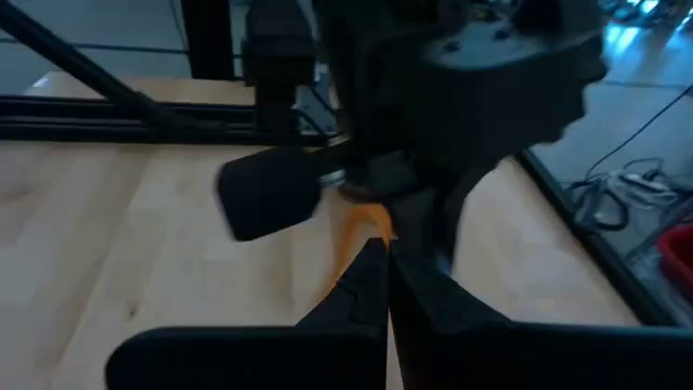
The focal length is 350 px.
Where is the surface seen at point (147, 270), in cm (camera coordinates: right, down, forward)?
(-18.7, 6.8, 32.4)

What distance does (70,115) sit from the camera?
0.454 metres

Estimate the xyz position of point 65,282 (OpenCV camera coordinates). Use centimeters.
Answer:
(-24.9, 7.5, 30.5)

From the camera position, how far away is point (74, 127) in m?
0.438

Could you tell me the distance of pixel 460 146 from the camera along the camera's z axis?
11.8 centimetres

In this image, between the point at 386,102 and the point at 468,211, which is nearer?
the point at 386,102

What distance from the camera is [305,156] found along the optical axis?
14.4 centimetres

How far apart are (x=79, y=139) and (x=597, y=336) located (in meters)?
0.554

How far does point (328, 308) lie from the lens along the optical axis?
0.064m

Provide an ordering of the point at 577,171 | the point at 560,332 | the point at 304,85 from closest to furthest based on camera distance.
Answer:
the point at 560,332 < the point at 304,85 < the point at 577,171

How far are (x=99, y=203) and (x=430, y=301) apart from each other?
0.419m

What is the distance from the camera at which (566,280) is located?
379 mm

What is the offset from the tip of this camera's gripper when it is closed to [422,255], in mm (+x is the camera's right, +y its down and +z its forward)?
(27, 12, 74)

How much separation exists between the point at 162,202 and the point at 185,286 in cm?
11.8

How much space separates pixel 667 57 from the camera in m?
3.300

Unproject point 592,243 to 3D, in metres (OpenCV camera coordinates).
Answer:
(0.284, 0.054, 0.407)

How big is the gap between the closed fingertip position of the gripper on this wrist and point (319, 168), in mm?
61

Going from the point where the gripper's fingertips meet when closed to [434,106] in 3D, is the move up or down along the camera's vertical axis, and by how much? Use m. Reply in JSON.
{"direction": "up", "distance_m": 0.049}

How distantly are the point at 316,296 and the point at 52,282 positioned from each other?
230mm

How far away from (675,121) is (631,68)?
2.813 ft

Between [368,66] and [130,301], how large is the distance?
289 mm

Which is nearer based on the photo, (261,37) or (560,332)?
(560,332)

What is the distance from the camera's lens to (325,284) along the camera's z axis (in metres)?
0.338

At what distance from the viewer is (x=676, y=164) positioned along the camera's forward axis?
6.620 feet

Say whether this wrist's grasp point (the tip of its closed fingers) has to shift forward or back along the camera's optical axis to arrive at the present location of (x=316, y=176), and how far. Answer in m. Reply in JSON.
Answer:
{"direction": "forward", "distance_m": 0.032}

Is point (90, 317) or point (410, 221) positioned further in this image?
point (90, 317)

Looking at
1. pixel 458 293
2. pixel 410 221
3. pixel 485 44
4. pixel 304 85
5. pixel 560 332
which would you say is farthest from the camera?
pixel 304 85
